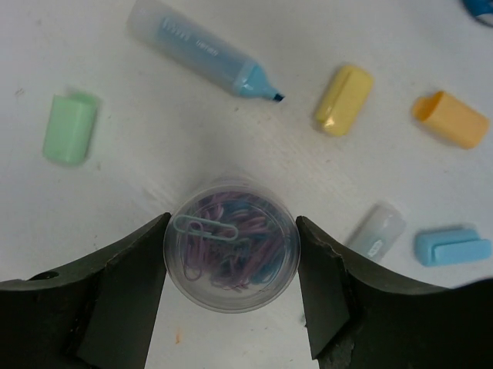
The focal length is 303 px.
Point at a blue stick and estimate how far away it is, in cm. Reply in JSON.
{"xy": [200, 47], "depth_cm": 17.9}
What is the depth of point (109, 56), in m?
0.189
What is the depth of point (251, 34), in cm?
19.1
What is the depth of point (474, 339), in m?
0.038
